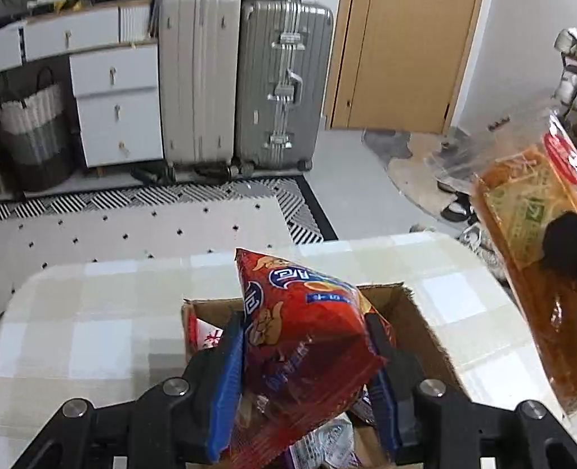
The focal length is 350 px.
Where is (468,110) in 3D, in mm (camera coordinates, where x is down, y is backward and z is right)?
(-1183, -2812, 1692)

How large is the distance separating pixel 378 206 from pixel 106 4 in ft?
5.817

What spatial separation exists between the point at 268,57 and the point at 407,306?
152.4 cm

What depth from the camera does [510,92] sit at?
7.331ft

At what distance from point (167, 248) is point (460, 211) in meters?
1.543

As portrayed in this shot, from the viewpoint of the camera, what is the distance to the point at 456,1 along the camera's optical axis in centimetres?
219.1

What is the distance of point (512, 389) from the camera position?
0.414 m

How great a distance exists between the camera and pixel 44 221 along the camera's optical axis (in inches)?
56.39

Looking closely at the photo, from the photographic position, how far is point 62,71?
1.458m

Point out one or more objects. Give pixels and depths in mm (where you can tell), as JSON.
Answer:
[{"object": "cardboard box", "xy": [405, 330]}, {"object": "checked table", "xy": [101, 318], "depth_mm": 452}, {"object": "red snack bag", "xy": [304, 330], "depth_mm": 110}]

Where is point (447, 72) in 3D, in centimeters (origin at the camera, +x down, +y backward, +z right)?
(-145.3, -261.4, 140.4)

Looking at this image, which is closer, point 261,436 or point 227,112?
point 261,436

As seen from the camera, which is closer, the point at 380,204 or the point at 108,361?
the point at 108,361

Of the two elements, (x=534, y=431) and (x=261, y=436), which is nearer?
(x=534, y=431)

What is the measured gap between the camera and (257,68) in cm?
157.6

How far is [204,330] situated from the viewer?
32.9 cm

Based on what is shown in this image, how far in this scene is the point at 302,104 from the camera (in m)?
1.727

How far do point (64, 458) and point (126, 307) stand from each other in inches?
18.32
